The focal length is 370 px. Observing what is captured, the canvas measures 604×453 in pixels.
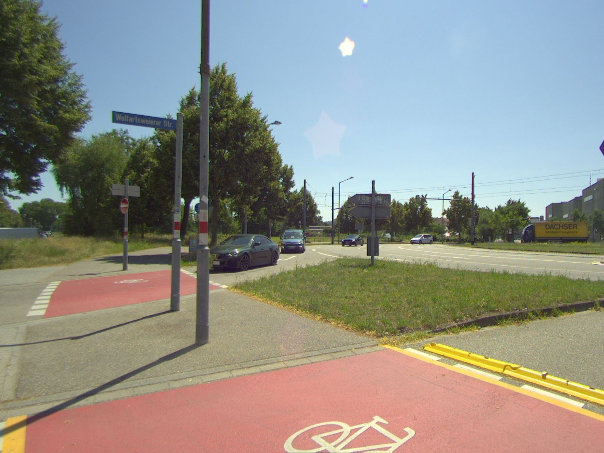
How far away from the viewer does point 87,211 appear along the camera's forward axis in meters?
39.5

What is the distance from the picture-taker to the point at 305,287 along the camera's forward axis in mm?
8700

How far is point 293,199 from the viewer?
4467 centimetres

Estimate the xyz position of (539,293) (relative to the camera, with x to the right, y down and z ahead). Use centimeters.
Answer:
(490, 134, 737)

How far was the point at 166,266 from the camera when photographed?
1540 centimetres

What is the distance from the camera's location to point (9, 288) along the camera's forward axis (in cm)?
953

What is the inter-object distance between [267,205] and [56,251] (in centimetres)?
2895

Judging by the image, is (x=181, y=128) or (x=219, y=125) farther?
(x=181, y=128)

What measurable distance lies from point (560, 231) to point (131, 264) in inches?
2496

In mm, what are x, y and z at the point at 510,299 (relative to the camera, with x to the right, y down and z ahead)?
(3822, 1287, 6568)

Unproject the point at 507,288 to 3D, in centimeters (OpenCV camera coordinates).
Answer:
(423, 124, 741)

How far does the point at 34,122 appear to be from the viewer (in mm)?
16965

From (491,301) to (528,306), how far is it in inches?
24.5

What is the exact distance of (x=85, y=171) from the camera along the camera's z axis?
35.1 m

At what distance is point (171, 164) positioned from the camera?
22181 millimetres

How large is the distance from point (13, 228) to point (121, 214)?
900 centimetres

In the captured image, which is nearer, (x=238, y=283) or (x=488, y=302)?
(x=488, y=302)

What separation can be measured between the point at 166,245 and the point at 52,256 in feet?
43.2

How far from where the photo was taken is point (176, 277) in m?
11.6

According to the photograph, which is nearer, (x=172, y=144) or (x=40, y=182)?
(x=40, y=182)

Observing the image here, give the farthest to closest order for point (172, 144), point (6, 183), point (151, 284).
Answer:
point (172, 144) → point (6, 183) → point (151, 284)

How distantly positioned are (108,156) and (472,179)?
132 feet

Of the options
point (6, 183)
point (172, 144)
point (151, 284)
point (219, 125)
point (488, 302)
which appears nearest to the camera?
point (219, 125)
